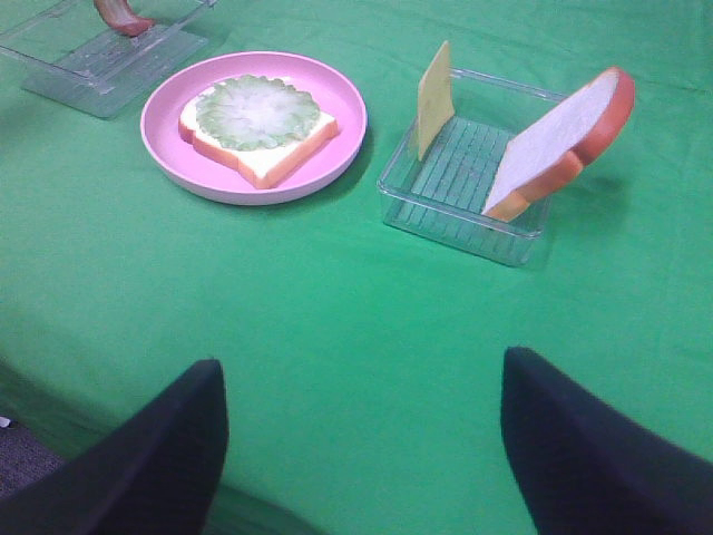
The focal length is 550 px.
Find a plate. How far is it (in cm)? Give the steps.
Pixel: (196, 173)
Endpoints: (140, 128), (365, 128)
Span in pixels = 365 − 140 = 225 px
Actual span ≈ 20.1 cm
Depth = focal length × actual span / span in pixels = 550 × 20.1 / 225 = 49.1 cm
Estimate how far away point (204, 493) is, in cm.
10.3
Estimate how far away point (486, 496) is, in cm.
33.7
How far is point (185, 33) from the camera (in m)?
0.653
